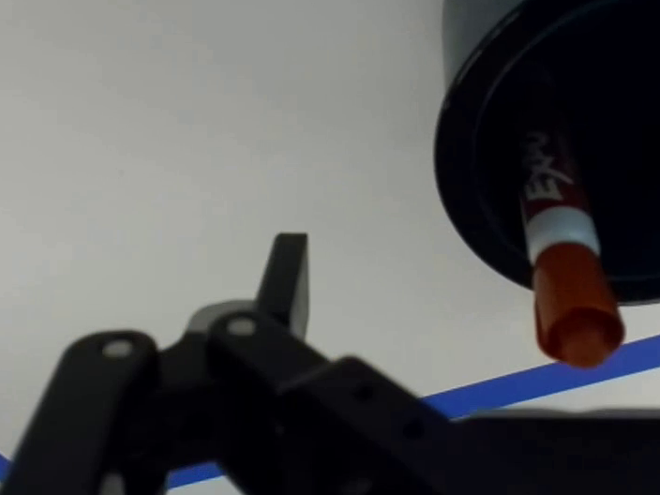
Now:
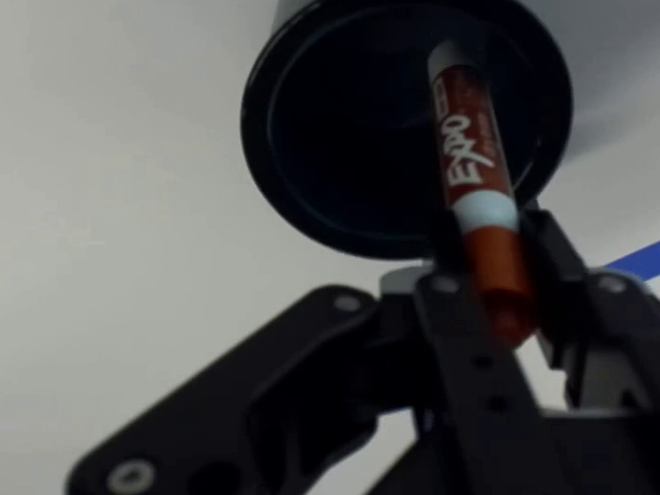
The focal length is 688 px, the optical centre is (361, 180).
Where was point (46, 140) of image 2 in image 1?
[151, 97]
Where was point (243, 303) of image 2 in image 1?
[342, 300]
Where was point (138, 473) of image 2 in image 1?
on the gripper
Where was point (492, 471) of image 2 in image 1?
on the gripper
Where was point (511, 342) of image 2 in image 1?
on the gripper
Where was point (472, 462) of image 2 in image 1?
on the gripper
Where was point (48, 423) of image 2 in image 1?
hidden
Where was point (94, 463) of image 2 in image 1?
on the gripper
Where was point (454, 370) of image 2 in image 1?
on the gripper
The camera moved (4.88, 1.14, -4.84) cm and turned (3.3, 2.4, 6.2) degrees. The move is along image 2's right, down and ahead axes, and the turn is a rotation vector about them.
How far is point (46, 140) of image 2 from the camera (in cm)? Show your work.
Same point in image 1: (151, 97)
Lens distortion: small
Corrected for the turn = (151, 97) rotated by (-3.3, -2.4, -6.2) degrees = (114, 161)
Shift in x = 114 - 46 = 68 px
Pixels from centre = 114 - 361 = -247 px
Depth = (focal length · move right - pixels from centre · move ahead) / shift = (688 · 4.88 - (-247) · (-4.84)) / 68 = (3357.44 - 1195.48) / 68 = 2161.96 / 68 = 31.8 cm
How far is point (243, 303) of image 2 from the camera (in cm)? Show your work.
Same point in image 1: (342, 300)
Lens distortion: small
Corrected for the turn = (342, 300) rotated by (-3.3, -2.4, -6.2) degrees = (328, 344)
Shift in x = 328 - 243 = 85 px
Pixels from centre = 328 - 361 = -33 px
Depth = (focal length · move right - pixels from centre · move ahead) / shift = (688 · 4.88 - (-33) · (-4.84)) / 85 = (3357.44 - 159.72) / 85 = 3197.72 / 85 = 37.6 cm
